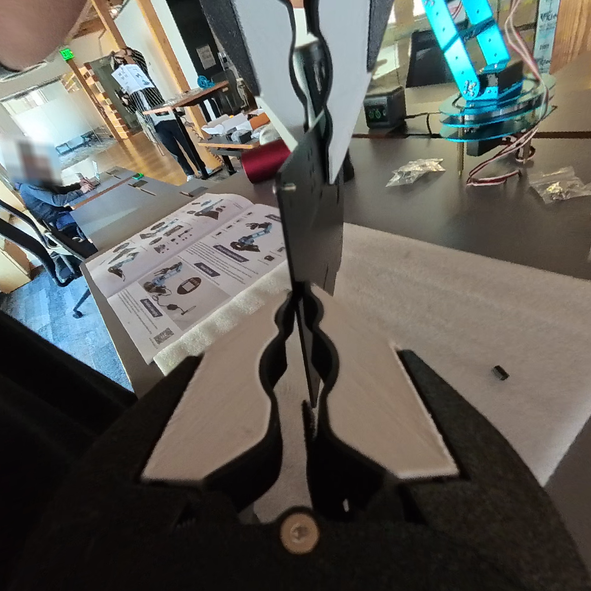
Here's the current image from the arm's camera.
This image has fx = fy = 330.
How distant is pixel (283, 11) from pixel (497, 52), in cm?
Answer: 37.6cm
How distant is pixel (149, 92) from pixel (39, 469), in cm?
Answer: 519.5cm
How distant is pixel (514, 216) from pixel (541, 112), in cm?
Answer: 12.3cm
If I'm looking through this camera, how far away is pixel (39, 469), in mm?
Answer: 160mm
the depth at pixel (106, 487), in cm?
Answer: 5.9cm
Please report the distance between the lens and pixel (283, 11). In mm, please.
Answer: 165mm
